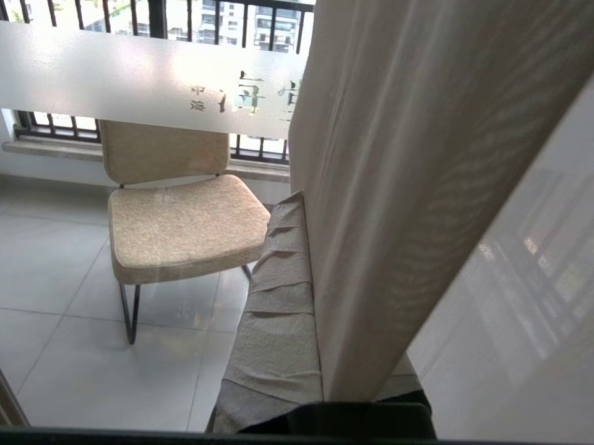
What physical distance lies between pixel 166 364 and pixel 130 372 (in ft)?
0.410

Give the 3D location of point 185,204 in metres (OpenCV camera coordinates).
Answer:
(-0.434, -0.068, 1.533)

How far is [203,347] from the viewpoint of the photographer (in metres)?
1.472

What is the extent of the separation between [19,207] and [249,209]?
4.041 ft

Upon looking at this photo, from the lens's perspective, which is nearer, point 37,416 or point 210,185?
point 37,416

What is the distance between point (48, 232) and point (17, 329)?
0.534 m

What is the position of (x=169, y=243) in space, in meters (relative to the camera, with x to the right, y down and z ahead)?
(-0.435, 0.073, 1.339)

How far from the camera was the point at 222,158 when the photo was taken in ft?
5.552

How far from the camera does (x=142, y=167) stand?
1565 millimetres

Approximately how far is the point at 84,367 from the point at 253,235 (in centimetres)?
75.2

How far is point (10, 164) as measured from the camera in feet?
6.358

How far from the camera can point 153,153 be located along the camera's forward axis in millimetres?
1561

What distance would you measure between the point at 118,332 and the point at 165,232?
445 mm

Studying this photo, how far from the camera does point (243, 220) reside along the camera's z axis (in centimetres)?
148.4

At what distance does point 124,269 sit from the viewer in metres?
1.218

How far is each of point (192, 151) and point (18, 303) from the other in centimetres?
90.8

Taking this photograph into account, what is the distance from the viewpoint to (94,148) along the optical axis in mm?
1932

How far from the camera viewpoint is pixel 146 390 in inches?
51.87

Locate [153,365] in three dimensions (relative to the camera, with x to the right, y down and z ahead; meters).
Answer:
(-0.510, 0.512, 1.387)
